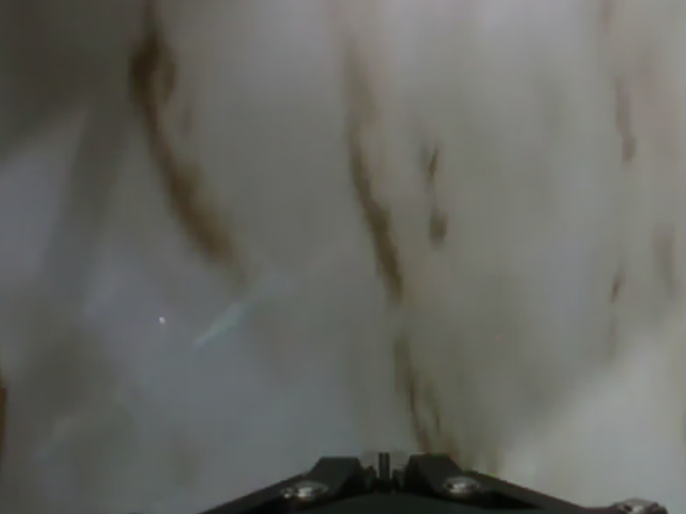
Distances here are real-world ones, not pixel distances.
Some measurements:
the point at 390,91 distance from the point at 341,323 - 0.09 meters
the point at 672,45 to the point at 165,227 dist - 0.21 meters
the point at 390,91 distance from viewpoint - 0.32 meters
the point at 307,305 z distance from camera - 0.32 meters
